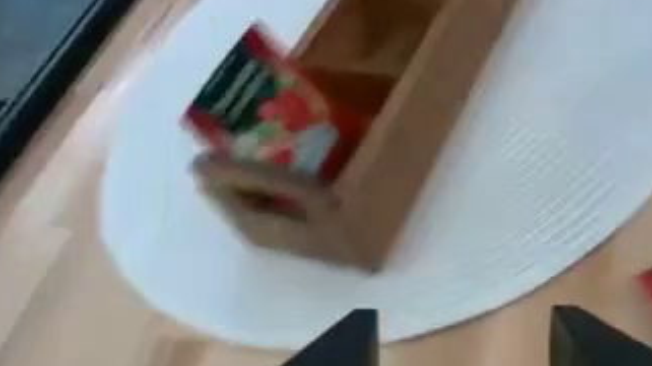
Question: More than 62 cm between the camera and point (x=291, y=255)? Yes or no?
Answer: no

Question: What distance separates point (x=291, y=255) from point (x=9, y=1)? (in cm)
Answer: ~283.4 cm

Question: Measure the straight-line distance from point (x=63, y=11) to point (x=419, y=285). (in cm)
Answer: ~255.2 cm

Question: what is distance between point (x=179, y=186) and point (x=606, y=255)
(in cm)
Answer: ~24.5 cm

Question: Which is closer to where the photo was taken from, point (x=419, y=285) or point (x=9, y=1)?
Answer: point (x=419, y=285)

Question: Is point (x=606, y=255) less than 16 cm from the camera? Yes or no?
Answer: no

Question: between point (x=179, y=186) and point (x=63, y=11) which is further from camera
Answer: point (x=63, y=11)

